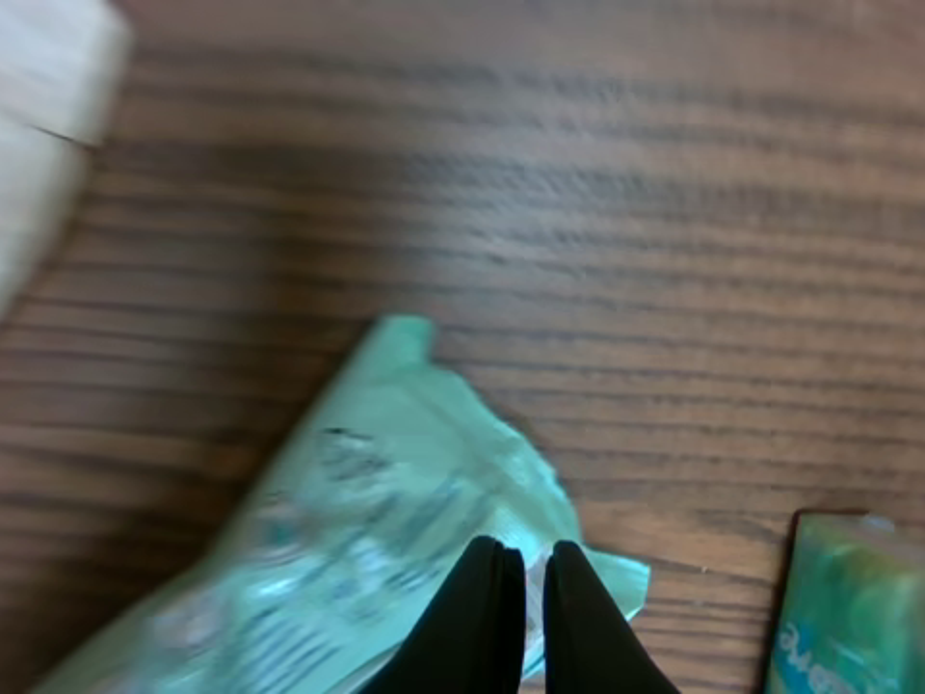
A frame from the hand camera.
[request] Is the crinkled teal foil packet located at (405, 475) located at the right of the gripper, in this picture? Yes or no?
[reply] no
